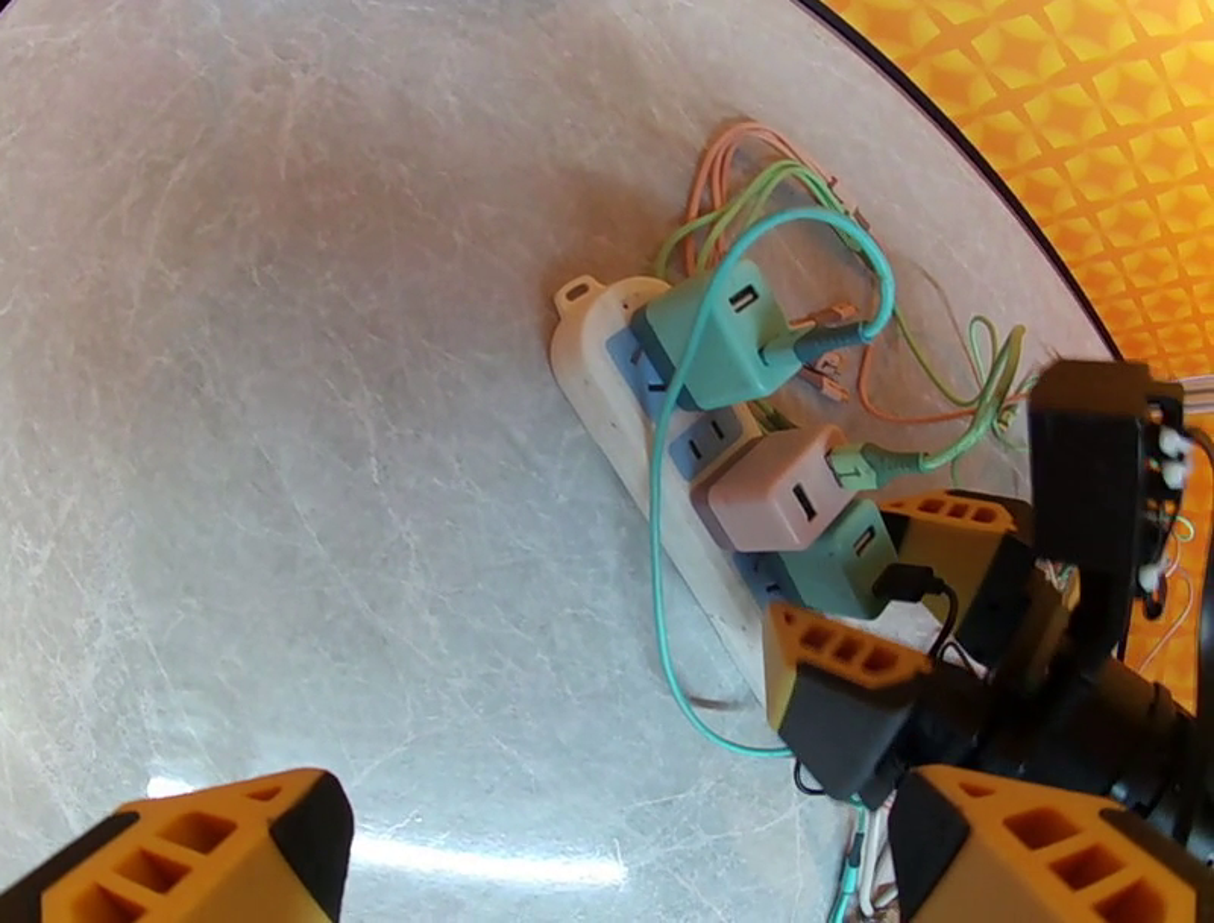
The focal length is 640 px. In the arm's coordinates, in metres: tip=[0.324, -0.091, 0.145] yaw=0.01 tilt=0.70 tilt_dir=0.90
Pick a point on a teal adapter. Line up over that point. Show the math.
Teal adapter: at (827, 579)
Spot straight below the gripper: (430, 643)
Error right in the image ≈ 0.116 m
Error up in the image ≈ 0.023 m
Image right, in the arm's axes = (cos(yaw), sin(yaw)) = (cos(0.01), sin(0.01)) = (1.000, 0.010)
Image up, in the arm's axes = (-sin(yaw), cos(yaw)) = (-0.010, 1.000)
Move = error right · image right + error up · image up = 0.116 · (1.000, 0.010) + 0.023 · (-0.010, 1.000) = (0.116, 0.024) m
Target = tip + move = (0.324, -0.091) + (0.116, 0.024) = (0.440, -0.067) m
Length of the move = √(0.116² + 0.024²) = 0.118 m
Lined up already (within 0.02 m)? 0.118 ≥ 0.02, so no
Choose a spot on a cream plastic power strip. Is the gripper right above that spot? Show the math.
Cream plastic power strip: at (604, 372)
Spot straight below the gripper: (430, 643)
Error right in the image ≈ 0.053 m
Error up in the image ≈ 0.092 m
Image right, in the arm's axes = (cos(yaw), sin(yaw)) = (cos(0.01), sin(0.01)) = (1.000, 0.010)
Image up, in the arm's axes = (-sin(yaw), cos(yaw)) = (-0.010, 1.000)
Move = error right · image right + error up · image up = 0.053 · (1.000, 0.010) + 0.092 · (-0.010, 1.000) = (0.052, 0.093) m
Target = tip + move = (0.324, -0.091) + (0.052, 0.093) = (0.376, 0.002) m
Length of the move = √(0.052² + 0.093²) = 0.107 m
Lined up (within 0.02 m)? 0.107 ≥ 0.02, so no
